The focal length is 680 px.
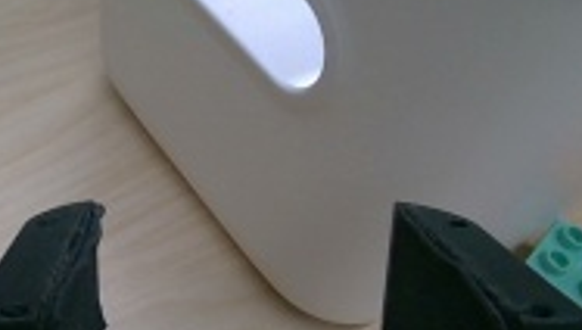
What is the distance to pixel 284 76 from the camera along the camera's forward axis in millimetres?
180

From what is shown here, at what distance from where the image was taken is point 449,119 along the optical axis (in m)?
0.15

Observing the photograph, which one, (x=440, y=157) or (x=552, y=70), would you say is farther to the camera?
(x=440, y=157)

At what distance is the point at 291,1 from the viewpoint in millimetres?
341

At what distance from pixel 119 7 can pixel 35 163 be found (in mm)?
66

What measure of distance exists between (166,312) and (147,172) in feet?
0.20

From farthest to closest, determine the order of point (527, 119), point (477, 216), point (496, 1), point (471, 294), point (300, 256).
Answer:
point (300, 256) > point (477, 216) > point (527, 119) > point (496, 1) > point (471, 294)

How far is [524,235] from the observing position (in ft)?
0.85

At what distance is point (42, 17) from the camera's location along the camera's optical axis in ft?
0.99

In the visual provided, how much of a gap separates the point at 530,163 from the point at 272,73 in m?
0.07

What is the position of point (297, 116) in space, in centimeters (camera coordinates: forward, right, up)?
(17.8, 0.1, 1.2)

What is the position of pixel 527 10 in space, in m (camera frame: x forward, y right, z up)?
(0.129, 0.041, 0.027)

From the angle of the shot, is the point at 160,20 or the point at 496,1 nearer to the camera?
the point at 496,1

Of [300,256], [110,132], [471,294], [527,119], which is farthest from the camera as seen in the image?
[110,132]

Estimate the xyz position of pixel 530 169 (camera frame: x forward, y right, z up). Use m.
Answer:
(0.176, 0.057, -0.002)

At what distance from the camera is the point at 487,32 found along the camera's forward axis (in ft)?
0.44

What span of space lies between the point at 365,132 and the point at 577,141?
5.5 cm

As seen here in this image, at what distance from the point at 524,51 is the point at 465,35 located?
1.1 cm

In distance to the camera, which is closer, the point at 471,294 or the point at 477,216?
the point at 471,294

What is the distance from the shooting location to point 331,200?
0.19 meters

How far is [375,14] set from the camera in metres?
0.15

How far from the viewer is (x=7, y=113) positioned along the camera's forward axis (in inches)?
10.19

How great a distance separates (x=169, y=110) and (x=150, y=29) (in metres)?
0.03
